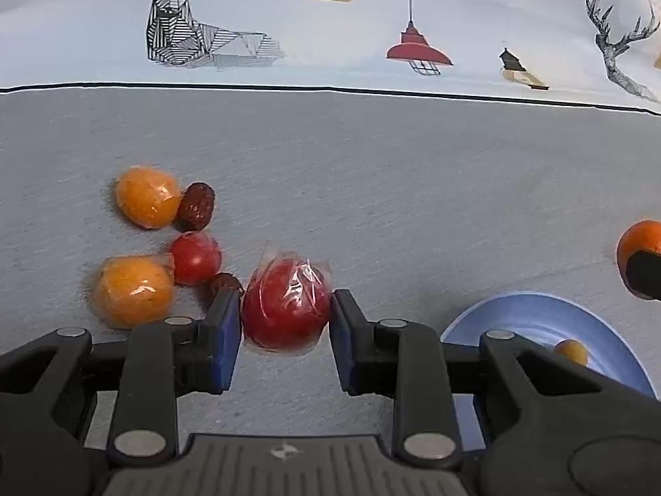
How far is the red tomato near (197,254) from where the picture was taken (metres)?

0.262 m from the camera.

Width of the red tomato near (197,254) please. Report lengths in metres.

I'd put it at 0.027 m.

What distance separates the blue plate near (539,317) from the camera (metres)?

Maybe 0.289 m.

